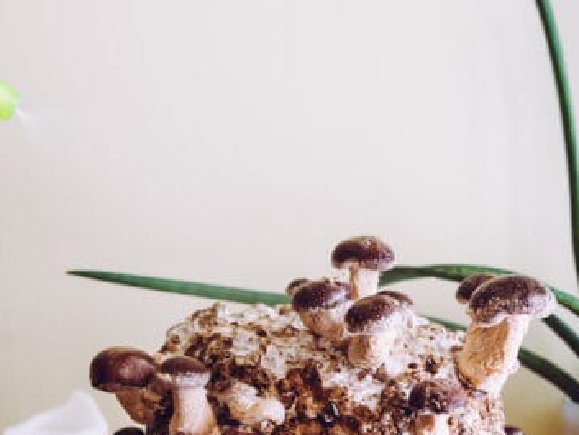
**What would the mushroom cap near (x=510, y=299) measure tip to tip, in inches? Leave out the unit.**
1.6

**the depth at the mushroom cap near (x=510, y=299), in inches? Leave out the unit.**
26.5

